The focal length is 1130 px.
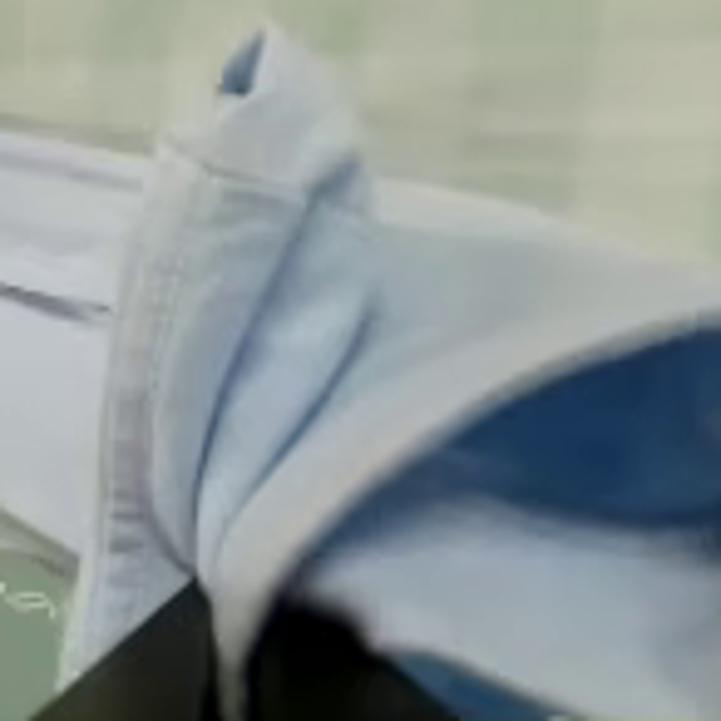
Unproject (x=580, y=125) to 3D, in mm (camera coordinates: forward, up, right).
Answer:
(346, 69, 64)

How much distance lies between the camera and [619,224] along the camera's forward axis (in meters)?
0.340

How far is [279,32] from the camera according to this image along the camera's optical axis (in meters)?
0.393

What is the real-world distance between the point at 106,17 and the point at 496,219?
180 millimetres

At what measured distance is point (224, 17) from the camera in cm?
40.4

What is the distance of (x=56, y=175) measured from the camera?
0.436 meters

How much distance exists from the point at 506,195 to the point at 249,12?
0.118 meters

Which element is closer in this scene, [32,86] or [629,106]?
[629,106]

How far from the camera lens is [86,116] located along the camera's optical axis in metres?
0.432

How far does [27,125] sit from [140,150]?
6.0 cm

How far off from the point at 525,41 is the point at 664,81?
0.044m

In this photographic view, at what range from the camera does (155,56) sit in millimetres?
418

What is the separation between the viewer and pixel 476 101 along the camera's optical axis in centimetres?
36.1

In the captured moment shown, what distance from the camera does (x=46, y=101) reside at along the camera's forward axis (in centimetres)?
44.1

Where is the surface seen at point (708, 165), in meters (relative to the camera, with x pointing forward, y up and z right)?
(0.330, 0.054, 0.096)

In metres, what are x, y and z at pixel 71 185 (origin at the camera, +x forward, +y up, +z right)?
(0.432, 0.068, -0.112)

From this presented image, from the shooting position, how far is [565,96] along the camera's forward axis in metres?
0.348

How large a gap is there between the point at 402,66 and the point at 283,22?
50 mm

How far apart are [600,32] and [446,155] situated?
5.6 centimetres
